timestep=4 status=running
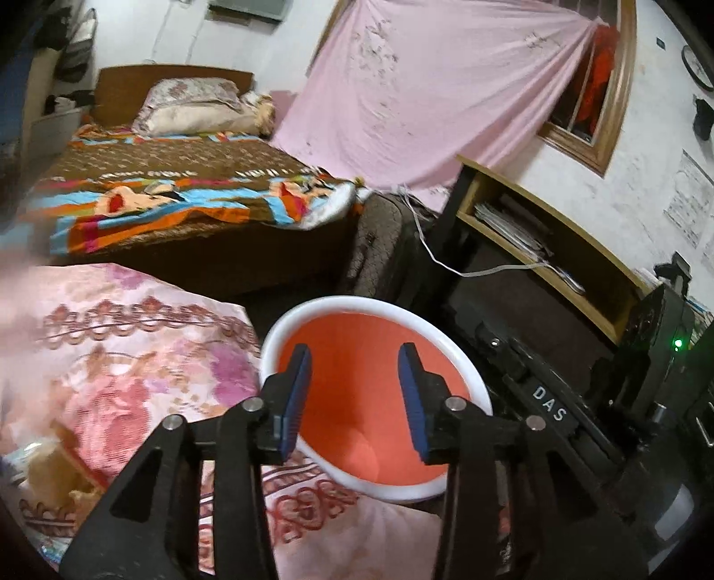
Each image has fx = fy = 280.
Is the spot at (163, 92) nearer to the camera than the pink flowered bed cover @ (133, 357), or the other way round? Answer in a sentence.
It's the pink flowered bed cover @ (133, 357).

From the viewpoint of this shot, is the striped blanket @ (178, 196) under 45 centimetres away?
no

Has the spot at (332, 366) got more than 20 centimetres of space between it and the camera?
yes

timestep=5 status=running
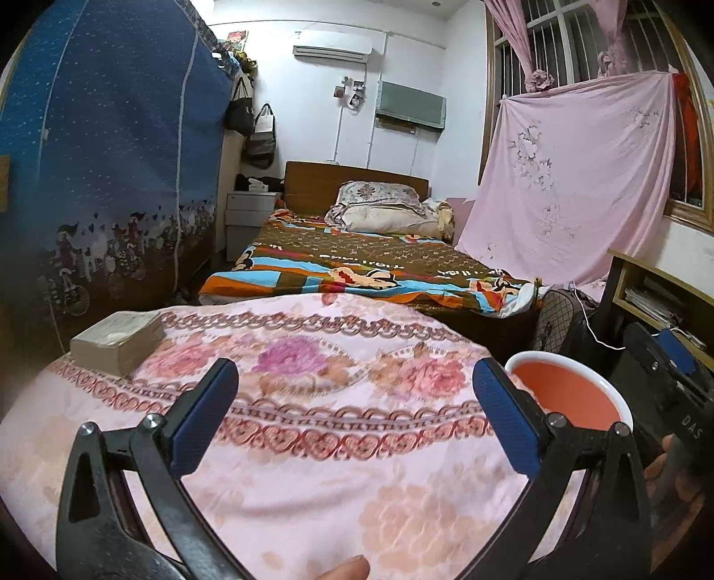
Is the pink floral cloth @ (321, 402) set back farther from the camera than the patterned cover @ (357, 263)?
no

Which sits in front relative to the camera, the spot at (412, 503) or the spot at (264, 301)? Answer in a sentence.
I'd say the spot at (412, 503).

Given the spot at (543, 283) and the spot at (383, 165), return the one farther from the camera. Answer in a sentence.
The farther one is the spot at (383, 165).

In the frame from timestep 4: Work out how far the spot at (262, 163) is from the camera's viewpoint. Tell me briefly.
112.6 centimetres from the camera.

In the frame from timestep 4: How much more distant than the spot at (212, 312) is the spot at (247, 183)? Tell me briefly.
Approximately 60.1 centimetres.

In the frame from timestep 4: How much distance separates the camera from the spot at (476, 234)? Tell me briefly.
Roughly 63.6 centimetres from the viewpoint.

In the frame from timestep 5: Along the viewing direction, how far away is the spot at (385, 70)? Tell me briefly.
220.7 centimetres.

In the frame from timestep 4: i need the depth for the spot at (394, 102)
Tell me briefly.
Maybe 106.2 centimetres.

